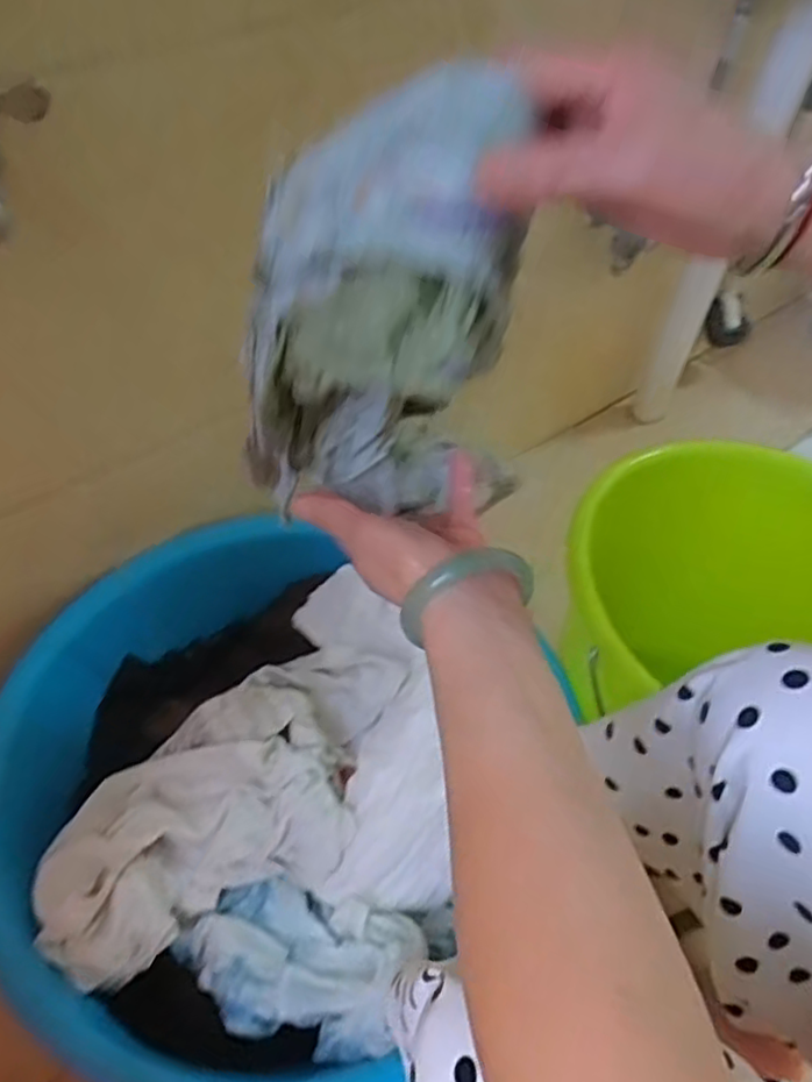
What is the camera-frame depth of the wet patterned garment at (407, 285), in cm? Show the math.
Edges: (444, 62), (365, 509)
Actual size across the view ≈ 22.2 cm
Apparent size = √((444 - 365)² + (509 - 62)²) = 454 px
Focal length ≈ 760 px
Distance from the camera = focal length · actual size / apparent size = 760 · 22.2 / 454 = 37.2 cm
